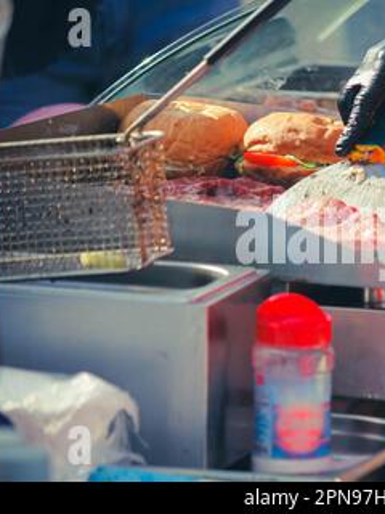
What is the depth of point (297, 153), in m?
2.986
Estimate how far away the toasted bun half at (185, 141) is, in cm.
298.2
